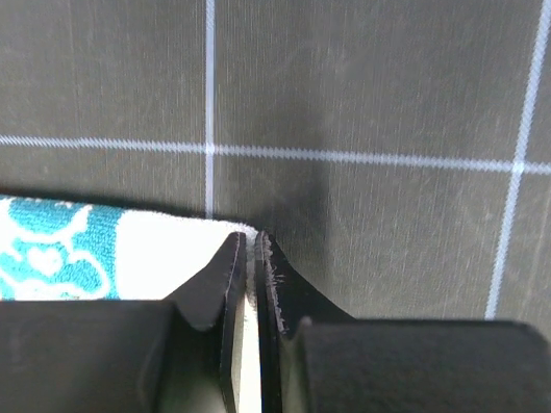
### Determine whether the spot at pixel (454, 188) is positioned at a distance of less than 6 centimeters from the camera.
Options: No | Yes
No

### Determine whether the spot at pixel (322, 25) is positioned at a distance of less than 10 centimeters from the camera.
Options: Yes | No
No

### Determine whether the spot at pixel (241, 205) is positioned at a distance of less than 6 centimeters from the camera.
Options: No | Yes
No

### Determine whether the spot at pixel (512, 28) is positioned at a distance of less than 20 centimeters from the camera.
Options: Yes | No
Yes

